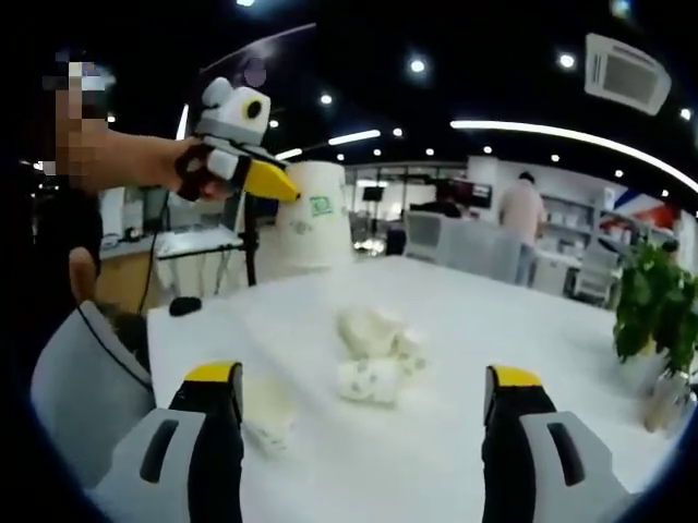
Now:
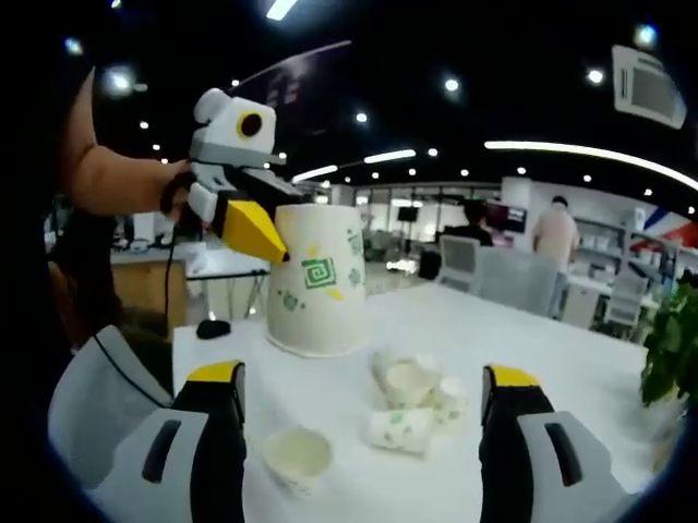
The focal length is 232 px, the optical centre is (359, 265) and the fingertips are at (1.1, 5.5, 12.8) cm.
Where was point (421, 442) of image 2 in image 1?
[389, 392]
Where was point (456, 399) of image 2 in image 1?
[420, 346]
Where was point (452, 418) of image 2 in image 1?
[418, 368]
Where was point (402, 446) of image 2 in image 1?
[370, 395]
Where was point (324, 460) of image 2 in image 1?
[294, 411]
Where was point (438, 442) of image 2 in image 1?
[407, 393]
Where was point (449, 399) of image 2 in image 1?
[414, 347]
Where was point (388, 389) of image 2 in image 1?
[354, 342]
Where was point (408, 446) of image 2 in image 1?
[376, 395]
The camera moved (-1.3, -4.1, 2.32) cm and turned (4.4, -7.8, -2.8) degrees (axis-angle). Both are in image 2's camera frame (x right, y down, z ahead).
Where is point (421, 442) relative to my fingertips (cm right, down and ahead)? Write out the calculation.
Same point in image 1: (389, 392)
Lens distortion: too large to triangulate
Depth: about 22.3 cm
Right of the camera: about 7.9 cm
Down from the camera: about 22.6 cm
From the fingertips = (right, down, depth) - fingertips = (7.9, 22.6, 22.3) - (1.1, 5.5, 12.8) = (6.8, 17.1, 9.5) cm
Would the fingertips close on that exact spot? no
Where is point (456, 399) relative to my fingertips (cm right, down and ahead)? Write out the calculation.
Same point in image 1: (420, 346)
Lens distortion: too large to triangulate
Depth: about 26.6 cm
Right of the camera: about 13.6 cm
Down from the camera: about 18.9 cm
From the fingertips = (right, down, depth) - fingertips = (13.6, 18.9, 26.6) - (1.1, 5.5, 12.8) = (12.5, 13.4, 13.8) cm
Would the fingertips close on that exact spot? no
